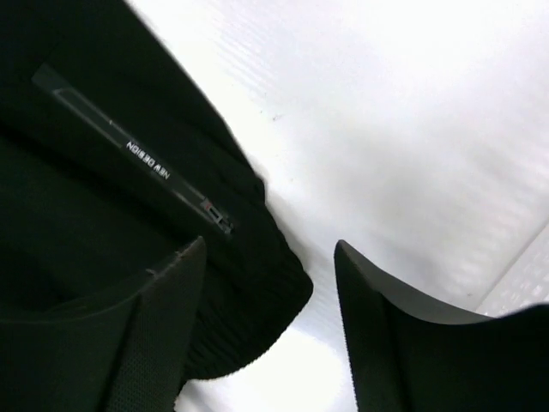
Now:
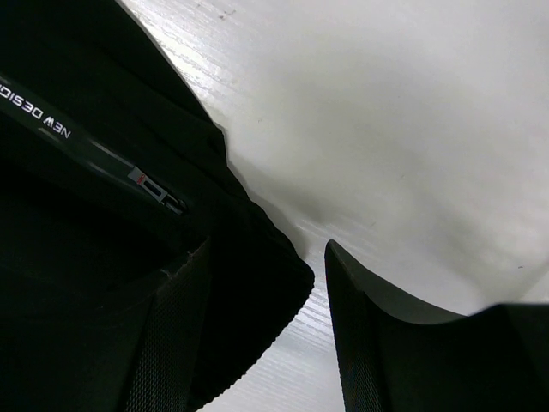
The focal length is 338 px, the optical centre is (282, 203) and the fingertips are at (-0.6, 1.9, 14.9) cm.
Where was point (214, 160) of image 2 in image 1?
[257, 198]
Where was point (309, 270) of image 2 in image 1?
[309, 281]
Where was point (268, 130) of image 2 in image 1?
[296, 186]
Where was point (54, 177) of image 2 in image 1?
[158, 205]
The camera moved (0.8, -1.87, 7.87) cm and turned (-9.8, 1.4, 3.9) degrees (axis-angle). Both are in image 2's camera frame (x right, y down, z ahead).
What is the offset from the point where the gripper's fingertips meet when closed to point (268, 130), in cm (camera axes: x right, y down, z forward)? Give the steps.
In image 1: (296, 186)
Lens distortion: small
With the camera's turn undone = (296, 186) rotated by (9.8, -1.4, -3.9) degrees = (285, 126)
Shift in x = 285 - 268 = 17 px
Pixels from centre = 285 - 282 = 3 px
Depth = (focal length * move right - pixels from centre * move ahead) / shift = (338 * 0.8 - 3 * 7.87) / 17 = (270.4 - 23.61) / 17 = 246.79 / 17 = 14.5 cm
Right of the camera = (x - centre x) * depth / focal length = (268 - 282) * 14.5 / 338 = -0.6 cm
Down from the camera = (y - centre y) * depth / focal length = (130 - 203) * 14.5 / 338 = -3.1 cm
Offset = (right, down, depth) - fingertips = (-0.6, -3.1, 14.5) - (-0.6, 1.9, 14.9) = (0.0, -5.0, -0.4) cm
Is that point where the fingertips would close? no
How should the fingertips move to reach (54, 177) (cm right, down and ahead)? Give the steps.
In image 1: (158, 205)
Lens distortion: small
With the camera's turn undone = (158, 205) rotated by (9.8, -1.4, -3.9) degrees = (145, 155)
Shift in x = 145 - 54 = 91 px
Pixels from centre = 145 - 282 = -137 px
Depth = (focal length * move right - pixels from centre * move ahead) / shift = (338 * 0.8 - (-137) * 7.87) / 91 = (270.4 - (-1078.19)) / 91 = 1348.59 / 91 = 14.8 cm
Right of the camera = (x - centre x) * depth / focal length = (54 - 282) * 14.8 / 338 = -10.0 cm
Down from the camera = (y - centre y) * depth / focal length = (177 - 203) * 14.8 / 338 = -1.1 cm
Offset = (right, down, depth) - fingertips = (-10.0, -1.1, 14.8) - (-0.6, 1.9, 14.9) = (-9.4, -3.0, -0.1) cm
Is that point where the fingertips would close? no
